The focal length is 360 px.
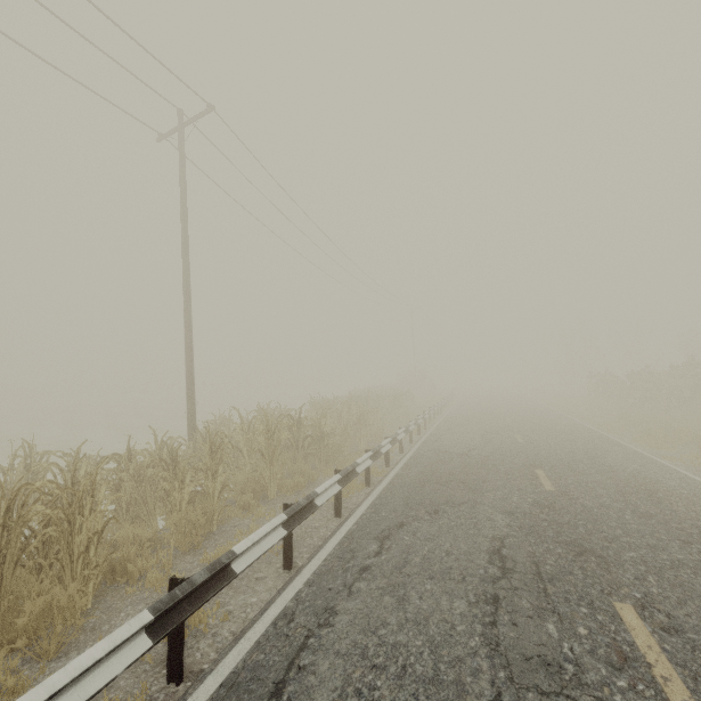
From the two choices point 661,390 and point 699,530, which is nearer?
point 699,530

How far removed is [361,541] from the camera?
5.66m

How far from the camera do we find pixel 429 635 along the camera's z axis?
352 centimetres

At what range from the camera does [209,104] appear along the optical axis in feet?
41.2

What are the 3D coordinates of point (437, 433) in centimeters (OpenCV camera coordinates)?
(381, 373, 1603)

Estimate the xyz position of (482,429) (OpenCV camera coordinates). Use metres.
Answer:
(6.03, 3.66, 16.61)

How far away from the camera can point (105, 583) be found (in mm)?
4959

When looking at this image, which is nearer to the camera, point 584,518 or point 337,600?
point 337,600

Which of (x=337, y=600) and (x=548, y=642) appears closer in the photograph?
(x=548, y=642)

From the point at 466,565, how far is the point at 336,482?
256 cm

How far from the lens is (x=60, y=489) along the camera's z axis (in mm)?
4095

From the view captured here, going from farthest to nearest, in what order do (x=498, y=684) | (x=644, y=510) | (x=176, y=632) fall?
(x=644, y=510) > (x=176, y=632) > (x=498, y=684)

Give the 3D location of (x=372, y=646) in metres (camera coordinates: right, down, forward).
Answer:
(0.20, 2.81, 3.40)

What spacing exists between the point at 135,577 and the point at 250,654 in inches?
97.7

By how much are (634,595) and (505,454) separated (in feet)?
24.5

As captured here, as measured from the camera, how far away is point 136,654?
2.62 meters

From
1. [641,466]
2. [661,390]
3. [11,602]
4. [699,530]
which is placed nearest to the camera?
[11,602]

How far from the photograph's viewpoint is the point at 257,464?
8.37 m

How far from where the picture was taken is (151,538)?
5.96 meters

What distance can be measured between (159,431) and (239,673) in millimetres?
21678
